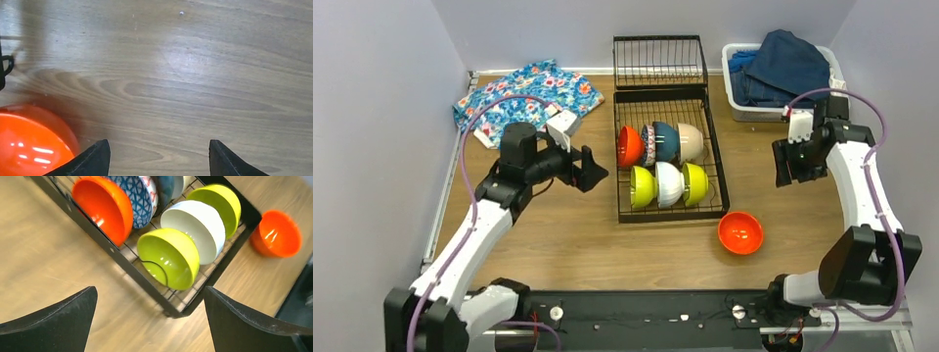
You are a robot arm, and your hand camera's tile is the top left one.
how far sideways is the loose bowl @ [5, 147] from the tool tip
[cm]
Left: 15.3cm
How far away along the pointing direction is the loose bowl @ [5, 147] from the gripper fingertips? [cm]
~6.8cm
